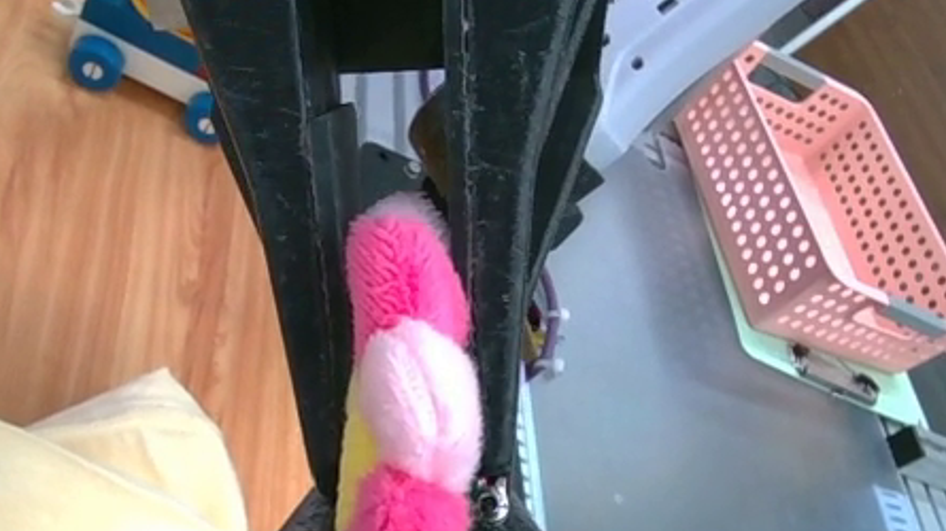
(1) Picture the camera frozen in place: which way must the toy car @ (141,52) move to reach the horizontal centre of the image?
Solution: right
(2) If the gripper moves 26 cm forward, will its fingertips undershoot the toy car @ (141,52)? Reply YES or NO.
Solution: YES
